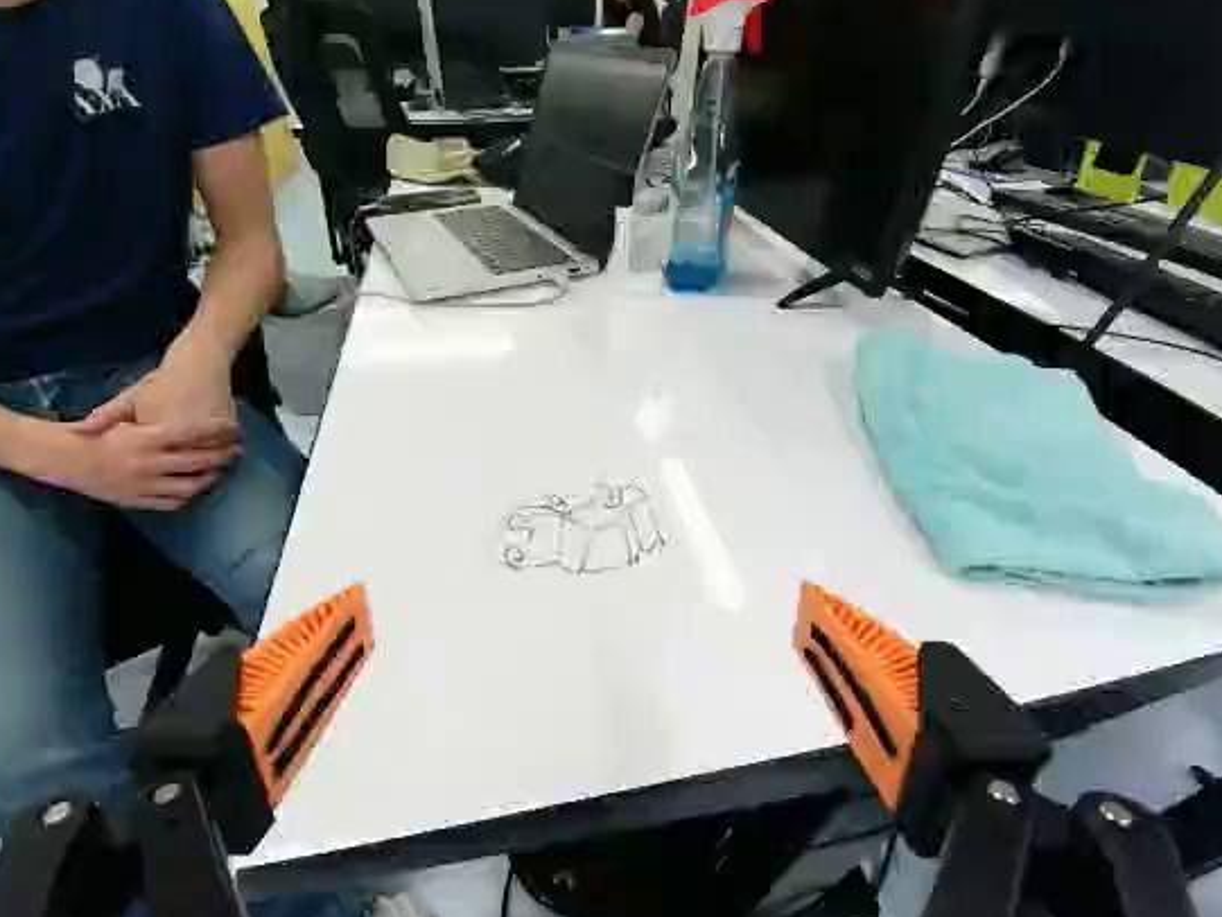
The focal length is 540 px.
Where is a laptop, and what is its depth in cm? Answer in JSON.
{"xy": [601, 95], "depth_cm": 64.3}
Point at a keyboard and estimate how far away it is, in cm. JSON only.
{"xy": [495, 233], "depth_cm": 71.7}
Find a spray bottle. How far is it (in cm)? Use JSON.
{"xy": [705, 166], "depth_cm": 54.0}
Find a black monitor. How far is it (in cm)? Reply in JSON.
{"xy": [882, 12], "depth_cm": 44.2}
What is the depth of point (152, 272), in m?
0.54
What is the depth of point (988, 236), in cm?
73.9
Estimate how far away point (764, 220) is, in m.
0.67
